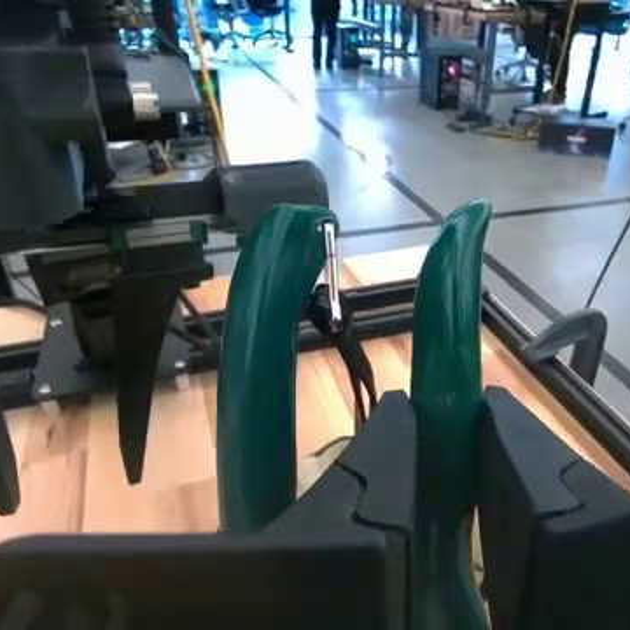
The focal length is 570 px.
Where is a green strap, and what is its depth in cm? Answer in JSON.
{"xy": [448, 289], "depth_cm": 10.6}
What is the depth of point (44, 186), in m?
0.11
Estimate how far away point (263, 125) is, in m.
4.49
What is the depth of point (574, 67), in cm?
471.9
